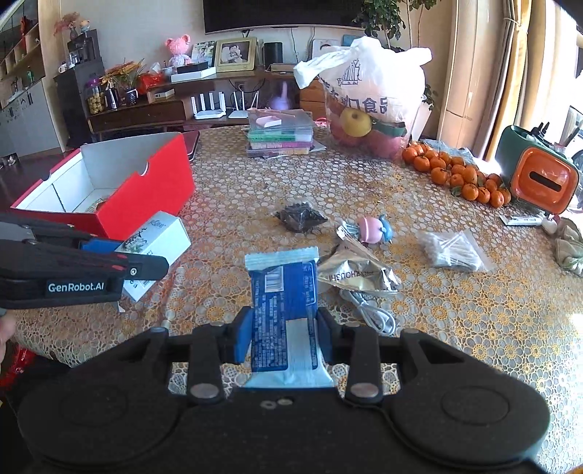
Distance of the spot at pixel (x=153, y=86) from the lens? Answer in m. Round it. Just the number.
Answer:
1.62
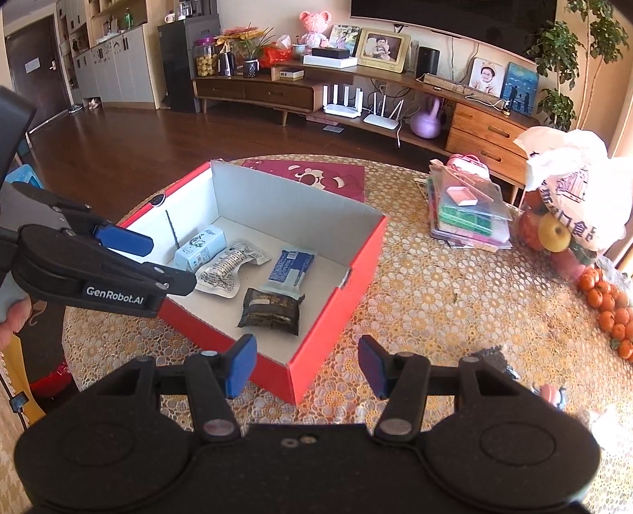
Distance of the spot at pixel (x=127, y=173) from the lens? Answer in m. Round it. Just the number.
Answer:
1.66
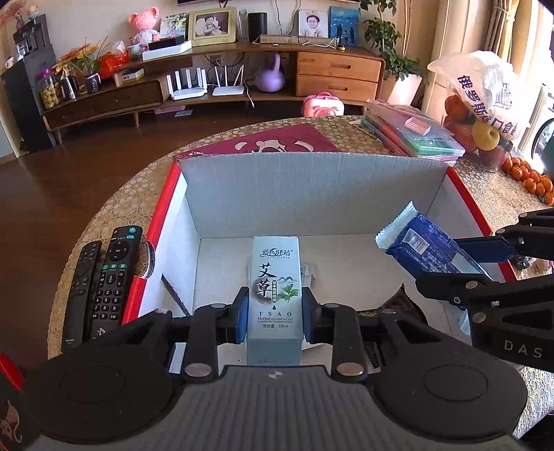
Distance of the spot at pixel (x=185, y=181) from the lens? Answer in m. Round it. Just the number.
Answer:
0.23
